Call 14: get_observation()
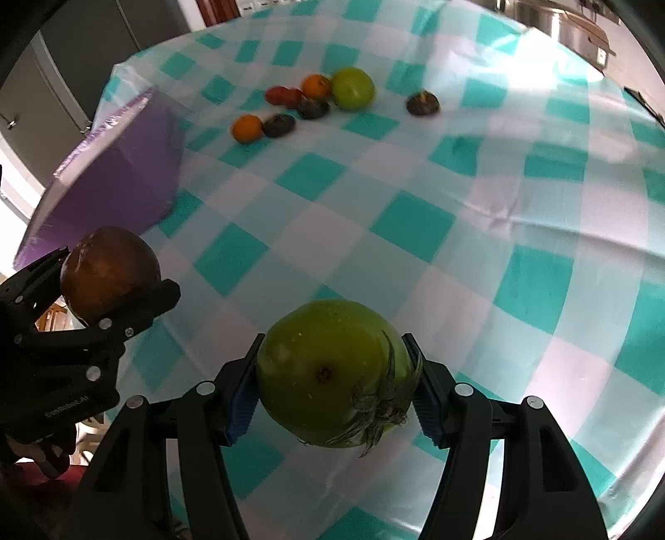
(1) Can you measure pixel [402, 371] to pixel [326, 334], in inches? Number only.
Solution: 1.2
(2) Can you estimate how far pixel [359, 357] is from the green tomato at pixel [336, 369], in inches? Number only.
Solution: 0.3
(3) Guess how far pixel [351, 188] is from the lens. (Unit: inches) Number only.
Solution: 8.7
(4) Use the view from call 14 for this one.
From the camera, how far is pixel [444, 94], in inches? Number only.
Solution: 9.6
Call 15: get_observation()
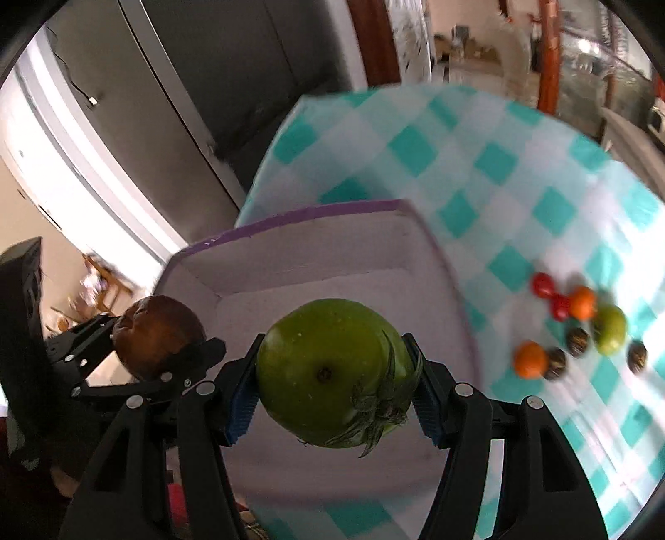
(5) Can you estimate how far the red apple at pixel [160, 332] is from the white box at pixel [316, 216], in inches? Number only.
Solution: 7.7
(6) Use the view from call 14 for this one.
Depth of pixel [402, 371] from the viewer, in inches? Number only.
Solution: 3.3
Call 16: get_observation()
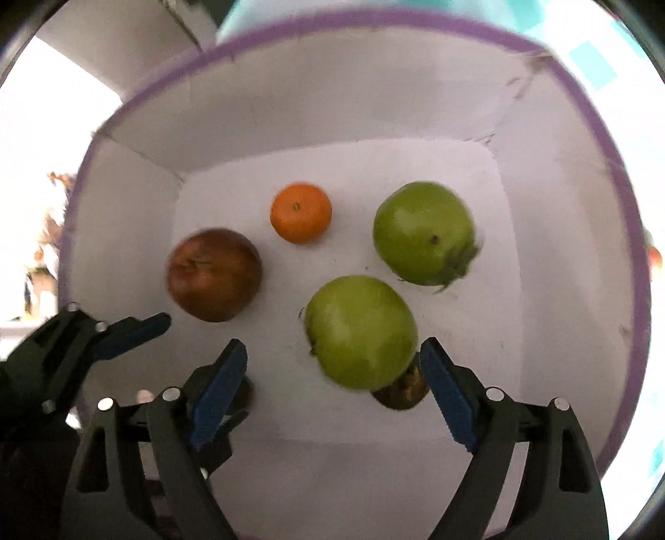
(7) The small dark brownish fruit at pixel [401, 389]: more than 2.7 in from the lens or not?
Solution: Yes
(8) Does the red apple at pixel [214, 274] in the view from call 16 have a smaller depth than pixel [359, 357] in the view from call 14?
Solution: No
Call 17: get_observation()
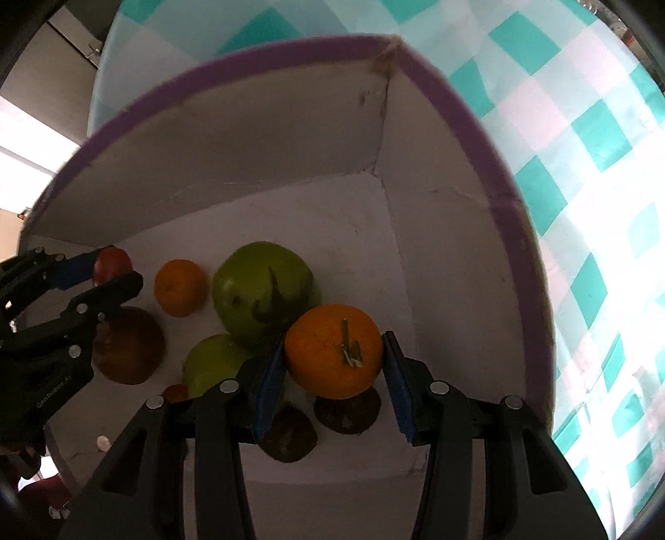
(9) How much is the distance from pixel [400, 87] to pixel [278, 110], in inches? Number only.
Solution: 2.5
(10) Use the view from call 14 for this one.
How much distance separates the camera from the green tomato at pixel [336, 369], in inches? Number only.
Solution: 3.1
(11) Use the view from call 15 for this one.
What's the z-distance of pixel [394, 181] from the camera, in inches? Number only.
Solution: 11.6
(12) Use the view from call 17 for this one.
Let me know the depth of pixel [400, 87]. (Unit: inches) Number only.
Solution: 3.4
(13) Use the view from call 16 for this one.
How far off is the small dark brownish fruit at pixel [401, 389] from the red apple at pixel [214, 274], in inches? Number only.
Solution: 5.4
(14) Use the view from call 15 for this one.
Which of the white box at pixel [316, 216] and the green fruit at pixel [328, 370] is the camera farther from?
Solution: white box
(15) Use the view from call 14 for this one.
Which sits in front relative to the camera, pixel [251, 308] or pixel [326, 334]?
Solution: pixel [326, 334]
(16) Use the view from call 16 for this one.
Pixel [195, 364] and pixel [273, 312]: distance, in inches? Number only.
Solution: 3.6
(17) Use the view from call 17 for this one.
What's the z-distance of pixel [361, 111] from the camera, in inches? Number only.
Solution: 4.6
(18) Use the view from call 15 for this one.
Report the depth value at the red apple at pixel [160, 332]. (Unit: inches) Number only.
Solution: 5.0
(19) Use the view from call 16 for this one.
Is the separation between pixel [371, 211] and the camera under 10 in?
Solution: Yes
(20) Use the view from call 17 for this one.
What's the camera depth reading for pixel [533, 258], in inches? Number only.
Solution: 2.1
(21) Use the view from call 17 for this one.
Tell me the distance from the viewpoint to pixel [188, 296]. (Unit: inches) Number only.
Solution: 6.3
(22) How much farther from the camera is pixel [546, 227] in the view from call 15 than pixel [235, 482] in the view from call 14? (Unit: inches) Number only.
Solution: 5.4
